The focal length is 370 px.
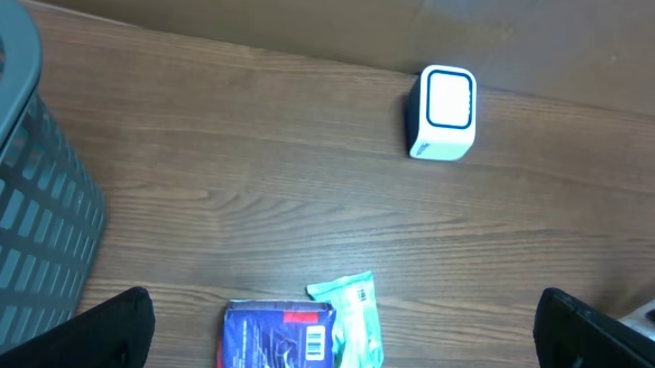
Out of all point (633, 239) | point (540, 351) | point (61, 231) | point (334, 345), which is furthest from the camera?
point (633, 239)

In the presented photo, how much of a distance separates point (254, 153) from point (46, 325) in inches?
11.68

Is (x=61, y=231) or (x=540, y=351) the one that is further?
(x=61, y=231)

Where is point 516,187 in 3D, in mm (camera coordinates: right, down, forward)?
(309, 6, 584)

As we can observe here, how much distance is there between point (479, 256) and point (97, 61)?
62.8 cm

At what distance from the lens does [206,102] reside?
54.2 cm

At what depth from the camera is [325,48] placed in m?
0.598

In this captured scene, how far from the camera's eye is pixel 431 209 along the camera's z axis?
0.543m

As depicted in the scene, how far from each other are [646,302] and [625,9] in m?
0.440

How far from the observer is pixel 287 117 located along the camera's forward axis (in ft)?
1.824

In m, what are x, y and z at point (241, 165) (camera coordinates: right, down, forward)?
(-0.120, -0.026, 0.515)

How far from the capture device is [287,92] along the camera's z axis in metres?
0.572

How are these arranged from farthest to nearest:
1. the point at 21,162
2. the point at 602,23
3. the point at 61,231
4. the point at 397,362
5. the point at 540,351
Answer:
1. the point at 602,23
2. the point at 397,362
3. the point at 61,231
4. the point at 21,162
5. the point at 540,351

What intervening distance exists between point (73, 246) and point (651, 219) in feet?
2.786

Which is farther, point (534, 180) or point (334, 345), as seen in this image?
point (534, 180)

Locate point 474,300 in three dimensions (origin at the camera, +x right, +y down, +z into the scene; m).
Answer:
(0.207, 0.162, 0.503)

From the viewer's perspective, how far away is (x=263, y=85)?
0.569 metres

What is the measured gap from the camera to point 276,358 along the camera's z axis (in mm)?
386

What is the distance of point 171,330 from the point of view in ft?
1.402

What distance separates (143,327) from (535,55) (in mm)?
663

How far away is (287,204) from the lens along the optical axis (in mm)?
506

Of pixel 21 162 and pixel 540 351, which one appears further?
pixel 21 162

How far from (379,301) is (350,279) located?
4.9 centimetres
